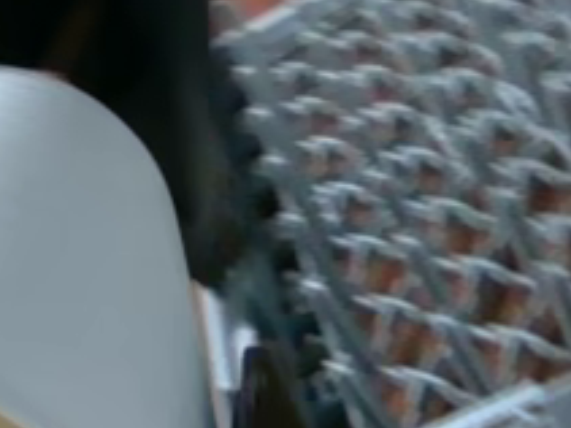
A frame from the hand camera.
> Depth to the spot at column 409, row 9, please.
70.3 cm.
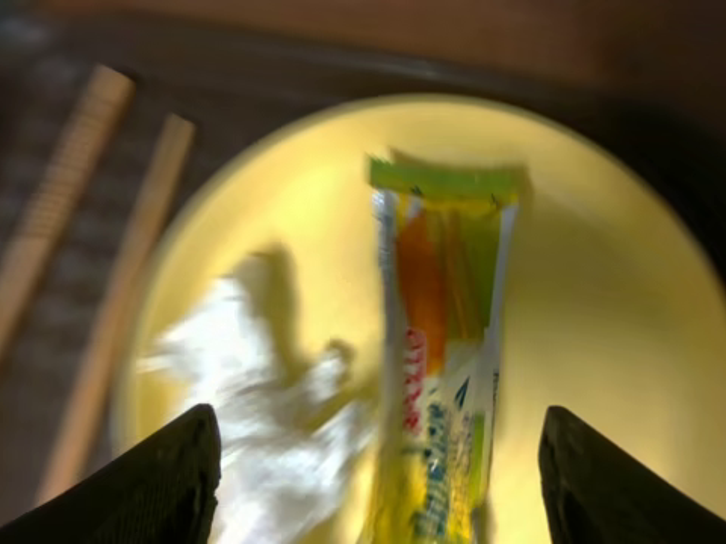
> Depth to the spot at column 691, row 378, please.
14.0 cm.
